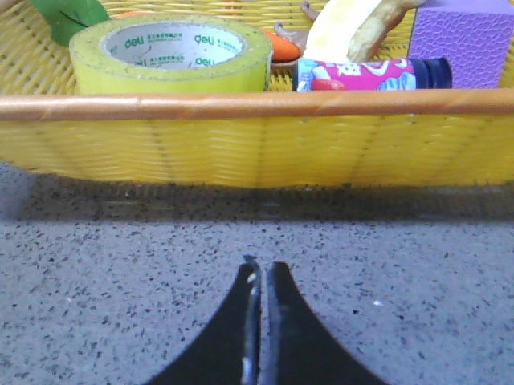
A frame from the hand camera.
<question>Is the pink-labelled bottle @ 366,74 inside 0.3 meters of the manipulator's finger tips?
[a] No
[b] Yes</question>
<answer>b</answer>
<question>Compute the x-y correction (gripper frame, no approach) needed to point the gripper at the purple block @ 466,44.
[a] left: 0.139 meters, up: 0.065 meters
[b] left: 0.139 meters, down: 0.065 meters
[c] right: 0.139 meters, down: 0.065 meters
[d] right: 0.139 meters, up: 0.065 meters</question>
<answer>d</answer>
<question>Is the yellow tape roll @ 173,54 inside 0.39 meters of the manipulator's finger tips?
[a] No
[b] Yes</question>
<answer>b</answer>
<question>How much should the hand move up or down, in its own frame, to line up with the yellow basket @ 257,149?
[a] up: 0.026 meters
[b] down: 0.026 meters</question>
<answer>a</answer>
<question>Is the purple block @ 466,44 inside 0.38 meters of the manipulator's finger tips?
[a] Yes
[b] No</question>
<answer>a</answer>
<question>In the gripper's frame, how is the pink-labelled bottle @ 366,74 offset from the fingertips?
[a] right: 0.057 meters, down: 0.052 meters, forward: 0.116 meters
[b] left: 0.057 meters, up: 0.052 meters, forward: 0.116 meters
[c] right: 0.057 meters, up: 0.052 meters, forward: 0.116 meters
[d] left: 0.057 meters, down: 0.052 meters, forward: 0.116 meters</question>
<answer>c</answer>
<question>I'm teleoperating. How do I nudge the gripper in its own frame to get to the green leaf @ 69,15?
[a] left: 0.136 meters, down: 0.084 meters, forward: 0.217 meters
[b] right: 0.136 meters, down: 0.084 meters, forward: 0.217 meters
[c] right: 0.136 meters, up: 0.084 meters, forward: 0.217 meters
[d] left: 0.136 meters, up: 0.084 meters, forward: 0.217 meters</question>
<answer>d</answer>
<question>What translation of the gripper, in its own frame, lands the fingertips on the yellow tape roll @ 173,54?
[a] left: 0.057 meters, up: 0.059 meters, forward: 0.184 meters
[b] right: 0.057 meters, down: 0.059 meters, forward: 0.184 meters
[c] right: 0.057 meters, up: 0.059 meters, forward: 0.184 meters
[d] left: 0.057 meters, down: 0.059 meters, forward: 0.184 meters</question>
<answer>a</answer>
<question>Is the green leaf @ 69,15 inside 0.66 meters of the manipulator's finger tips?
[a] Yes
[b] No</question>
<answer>a</answer>
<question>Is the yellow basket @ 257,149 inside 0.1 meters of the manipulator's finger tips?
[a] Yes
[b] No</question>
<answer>a</answer>
